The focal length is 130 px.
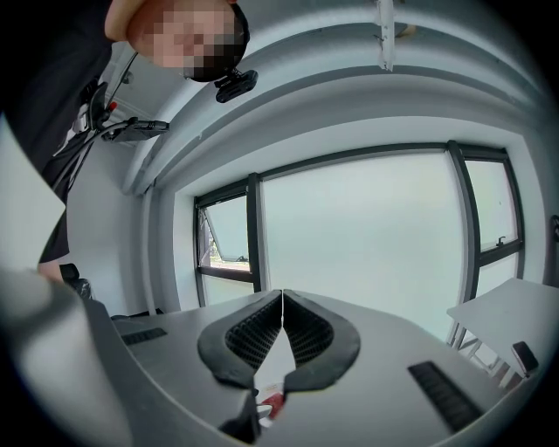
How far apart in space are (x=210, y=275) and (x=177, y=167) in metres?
1.206

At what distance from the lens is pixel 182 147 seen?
0.809m

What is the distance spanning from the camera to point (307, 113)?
620 millimetres

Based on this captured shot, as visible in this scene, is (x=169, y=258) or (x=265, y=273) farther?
(x=169, y=258)

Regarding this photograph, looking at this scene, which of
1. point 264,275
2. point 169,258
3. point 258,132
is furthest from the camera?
point 169,258

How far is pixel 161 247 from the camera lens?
4.322ft

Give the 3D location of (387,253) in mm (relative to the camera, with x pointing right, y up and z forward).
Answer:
(681, -193, 714)

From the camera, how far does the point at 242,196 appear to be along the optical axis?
47.58 inches

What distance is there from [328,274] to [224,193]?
45.64 inches

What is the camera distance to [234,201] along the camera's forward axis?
1.273m

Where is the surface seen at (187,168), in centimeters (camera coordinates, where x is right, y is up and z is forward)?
(-96.0, 55.9, 111.9)

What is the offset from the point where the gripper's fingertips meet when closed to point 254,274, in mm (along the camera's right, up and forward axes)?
(-210, -349, 891)

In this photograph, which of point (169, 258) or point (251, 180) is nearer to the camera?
point (251, 180)

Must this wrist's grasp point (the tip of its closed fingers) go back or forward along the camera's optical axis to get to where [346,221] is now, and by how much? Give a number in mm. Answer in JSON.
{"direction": "forward", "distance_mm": 729}

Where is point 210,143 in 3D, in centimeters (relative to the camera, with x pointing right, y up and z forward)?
(-58.3, 65.9, 91.2)

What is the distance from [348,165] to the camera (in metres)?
0.841

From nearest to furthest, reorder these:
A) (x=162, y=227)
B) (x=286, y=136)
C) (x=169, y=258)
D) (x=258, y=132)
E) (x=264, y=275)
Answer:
(x=286, y=136) → (x=258, y=132) → (x=264, y=275) → (x=169, y=258) → (x=162, y=227)

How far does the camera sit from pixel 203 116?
597 millimetres

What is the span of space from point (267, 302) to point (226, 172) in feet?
3.605

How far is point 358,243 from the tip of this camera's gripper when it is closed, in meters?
0.861

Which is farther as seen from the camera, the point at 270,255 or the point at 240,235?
the point at 240,235

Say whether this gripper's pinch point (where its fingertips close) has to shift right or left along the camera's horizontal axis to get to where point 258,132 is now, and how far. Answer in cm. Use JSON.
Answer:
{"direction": "left", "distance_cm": 14.9}

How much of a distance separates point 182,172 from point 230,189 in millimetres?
591

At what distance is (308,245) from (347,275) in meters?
0.337

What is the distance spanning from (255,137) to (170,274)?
5.293ft

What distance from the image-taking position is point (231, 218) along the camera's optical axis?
133.8 cm

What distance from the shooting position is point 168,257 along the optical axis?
120.4cm
